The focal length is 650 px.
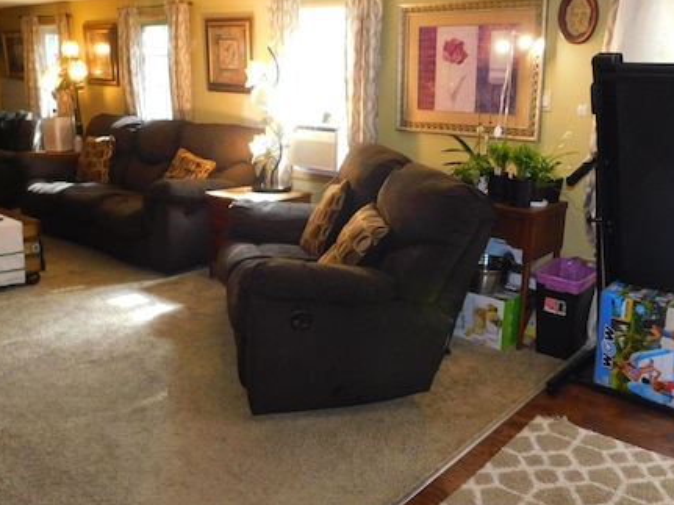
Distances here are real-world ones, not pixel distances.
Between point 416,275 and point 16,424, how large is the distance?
176 cm

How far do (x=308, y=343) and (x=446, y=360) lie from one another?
41.6 inches

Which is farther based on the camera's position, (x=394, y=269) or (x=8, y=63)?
(x=8, y=63)

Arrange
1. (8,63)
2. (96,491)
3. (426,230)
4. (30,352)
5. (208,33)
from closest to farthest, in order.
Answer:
1. (96,491)
2. (426,230)
3. (30,352)
4. (208,33)
5. (8,63)

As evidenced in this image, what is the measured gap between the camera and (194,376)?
10.5ft

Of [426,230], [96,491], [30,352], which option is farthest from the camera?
[30,352]

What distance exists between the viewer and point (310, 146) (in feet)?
16.4

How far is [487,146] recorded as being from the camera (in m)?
4.12

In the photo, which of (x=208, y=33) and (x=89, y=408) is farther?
(x=208, y=33)

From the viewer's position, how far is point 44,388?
3.07 metres

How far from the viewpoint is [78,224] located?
521cm

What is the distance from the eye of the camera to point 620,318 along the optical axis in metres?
2.99

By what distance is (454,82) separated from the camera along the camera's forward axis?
4161 mm

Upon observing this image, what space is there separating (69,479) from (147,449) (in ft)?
0.96

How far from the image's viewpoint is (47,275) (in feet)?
15.1

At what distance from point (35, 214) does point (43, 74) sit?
3.04 meters

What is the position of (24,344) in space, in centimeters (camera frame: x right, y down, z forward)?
(-164, 48, 352)

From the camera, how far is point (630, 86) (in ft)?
8.92

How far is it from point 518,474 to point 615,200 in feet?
4.45

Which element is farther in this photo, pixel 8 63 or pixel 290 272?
pixel 8 63

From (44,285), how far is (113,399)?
1.78 m

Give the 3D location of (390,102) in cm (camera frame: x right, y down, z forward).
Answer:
(38, -107, 455)

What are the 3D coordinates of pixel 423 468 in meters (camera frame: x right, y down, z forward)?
(0.33, 0.82, 2.51)
